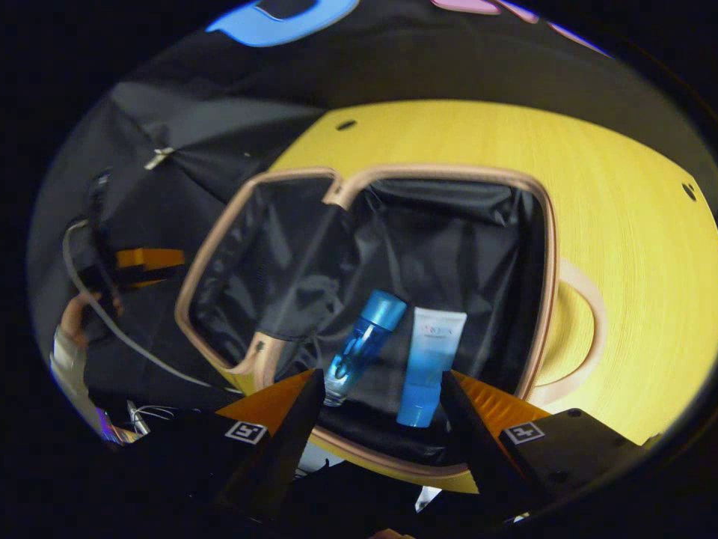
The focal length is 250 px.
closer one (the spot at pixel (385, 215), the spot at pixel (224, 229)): The spot at pixel (385, 215)
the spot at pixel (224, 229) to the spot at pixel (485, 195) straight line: 37.1 centimeters
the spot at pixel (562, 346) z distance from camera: 17.1 centimeters
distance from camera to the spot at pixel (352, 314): 23.8 centimeters
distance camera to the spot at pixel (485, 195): 20.6 centimeters
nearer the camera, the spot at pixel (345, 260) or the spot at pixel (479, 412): The spot at pixel (479, 412)
